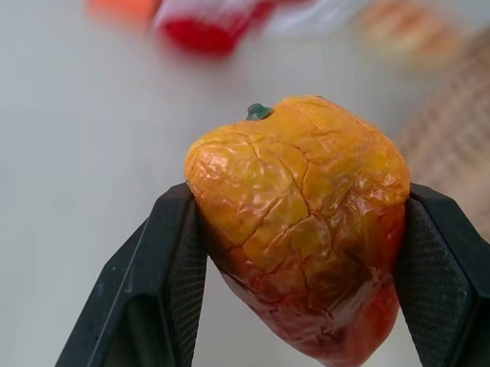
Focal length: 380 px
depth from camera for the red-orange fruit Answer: 74 mm
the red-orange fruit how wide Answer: 45 mm
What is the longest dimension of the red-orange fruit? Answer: 67 mm
